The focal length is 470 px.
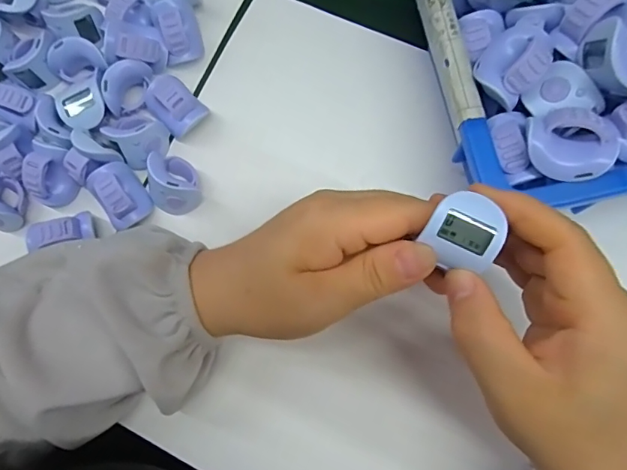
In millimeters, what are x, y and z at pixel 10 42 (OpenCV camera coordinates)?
(-209, -133, 307)

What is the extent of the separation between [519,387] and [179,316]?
5.82 inches

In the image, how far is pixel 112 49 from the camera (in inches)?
11.73

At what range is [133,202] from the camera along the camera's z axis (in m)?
0.29

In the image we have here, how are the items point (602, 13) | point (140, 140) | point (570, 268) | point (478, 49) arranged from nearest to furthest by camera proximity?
point (570, 268), point (602, 13), point (478, 49), point (140, 140)

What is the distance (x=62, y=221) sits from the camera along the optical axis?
0.28 metres

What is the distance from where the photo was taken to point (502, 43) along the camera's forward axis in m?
0.26

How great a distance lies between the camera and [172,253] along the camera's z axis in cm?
23.0

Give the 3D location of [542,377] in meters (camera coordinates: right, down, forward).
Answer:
(0.087, 0.054, 0.187)

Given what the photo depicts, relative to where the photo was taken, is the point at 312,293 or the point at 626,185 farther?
the point at 626,185

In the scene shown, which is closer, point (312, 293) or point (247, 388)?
point (312, 293)

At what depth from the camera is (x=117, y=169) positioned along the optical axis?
293 millimetres

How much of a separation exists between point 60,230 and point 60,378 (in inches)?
3.94

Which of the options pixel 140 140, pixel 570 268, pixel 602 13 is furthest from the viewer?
pixel 140 140

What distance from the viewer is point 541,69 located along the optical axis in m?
0.24

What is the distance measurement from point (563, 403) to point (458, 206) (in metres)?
0.08

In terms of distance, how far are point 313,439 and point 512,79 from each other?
22.8 centimetres

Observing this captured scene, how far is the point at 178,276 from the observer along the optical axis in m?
0.22

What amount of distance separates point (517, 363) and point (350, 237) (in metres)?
0.08

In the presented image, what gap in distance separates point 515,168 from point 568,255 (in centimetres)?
7.5

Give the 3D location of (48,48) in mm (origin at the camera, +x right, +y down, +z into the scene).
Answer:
(-179, -126, 302)

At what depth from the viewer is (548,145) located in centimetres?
23.7
